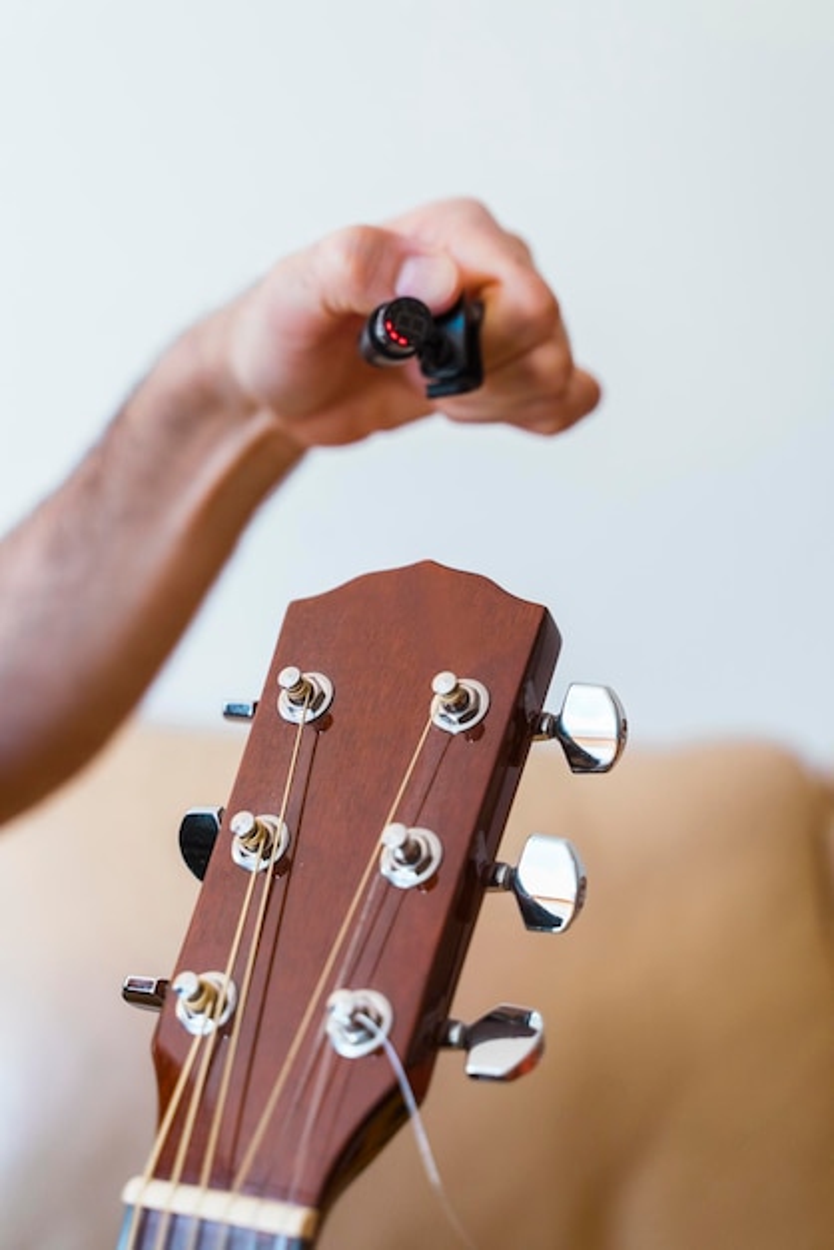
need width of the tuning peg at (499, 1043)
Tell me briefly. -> 1.7 cm
